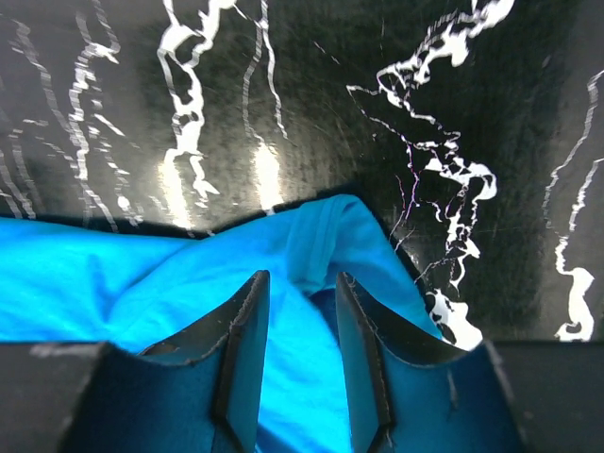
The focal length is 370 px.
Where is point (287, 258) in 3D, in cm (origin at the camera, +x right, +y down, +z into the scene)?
(-0.9, 1.4, 18.2)

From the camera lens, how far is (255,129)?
177 millimetres

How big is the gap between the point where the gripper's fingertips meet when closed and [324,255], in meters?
0.03

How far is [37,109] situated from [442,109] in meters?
0.22

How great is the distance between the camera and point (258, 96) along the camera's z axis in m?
0.17

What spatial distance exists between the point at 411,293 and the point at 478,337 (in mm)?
44

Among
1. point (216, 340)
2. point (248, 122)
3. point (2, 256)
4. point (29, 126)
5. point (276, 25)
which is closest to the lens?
point (216, 340)

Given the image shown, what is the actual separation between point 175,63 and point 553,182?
0.578 feet

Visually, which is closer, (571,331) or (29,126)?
(571,331)

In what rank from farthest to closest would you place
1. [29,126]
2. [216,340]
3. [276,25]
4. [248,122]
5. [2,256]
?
[2,256] → [29,126] → [248,122] → [276,25] → [216,340]

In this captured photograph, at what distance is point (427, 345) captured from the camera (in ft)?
0.25

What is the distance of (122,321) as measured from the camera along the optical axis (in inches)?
9.11

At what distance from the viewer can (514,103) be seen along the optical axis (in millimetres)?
142

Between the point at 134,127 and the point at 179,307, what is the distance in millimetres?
103

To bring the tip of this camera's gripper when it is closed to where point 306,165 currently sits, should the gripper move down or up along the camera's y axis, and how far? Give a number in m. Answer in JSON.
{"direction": "up", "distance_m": 0.050}

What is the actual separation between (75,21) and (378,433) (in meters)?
0.22

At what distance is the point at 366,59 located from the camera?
0.497ft

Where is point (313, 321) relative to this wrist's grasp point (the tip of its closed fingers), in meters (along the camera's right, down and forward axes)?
(0.006, 0.029, 0.047)

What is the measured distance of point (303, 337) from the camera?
203 millimetres

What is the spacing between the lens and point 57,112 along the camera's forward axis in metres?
0.20

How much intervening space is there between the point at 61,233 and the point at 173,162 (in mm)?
93

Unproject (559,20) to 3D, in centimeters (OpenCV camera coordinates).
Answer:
(8.9, -7.4, 12.9)

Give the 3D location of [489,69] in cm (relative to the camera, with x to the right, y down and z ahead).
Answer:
(7.0, -6.2, 14.1)

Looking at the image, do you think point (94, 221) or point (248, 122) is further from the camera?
point (94, 221)

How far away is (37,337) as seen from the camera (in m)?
0.26

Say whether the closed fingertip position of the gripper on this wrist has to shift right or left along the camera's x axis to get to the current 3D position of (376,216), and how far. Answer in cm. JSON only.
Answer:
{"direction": "right", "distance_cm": 3.5}

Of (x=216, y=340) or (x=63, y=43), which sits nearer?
(x=216, y=340)
